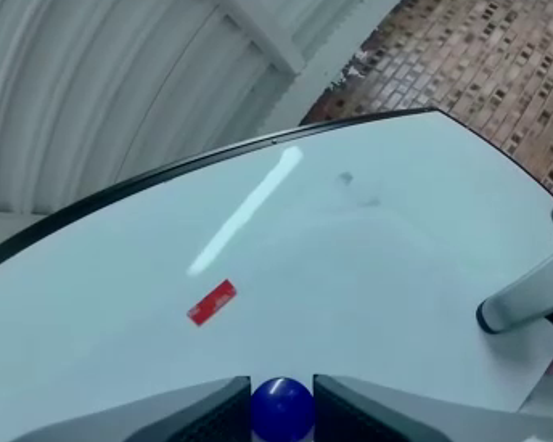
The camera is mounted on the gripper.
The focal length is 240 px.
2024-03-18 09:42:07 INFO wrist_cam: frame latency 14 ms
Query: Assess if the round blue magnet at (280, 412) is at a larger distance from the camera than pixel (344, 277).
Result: no
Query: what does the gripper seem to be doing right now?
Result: holding or picking up a ball
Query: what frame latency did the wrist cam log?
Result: the logged frame latency was 14 ms.
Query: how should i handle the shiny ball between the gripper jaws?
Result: grip it gently so it doesn't roll
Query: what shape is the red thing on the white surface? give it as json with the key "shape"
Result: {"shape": "rectangle"}
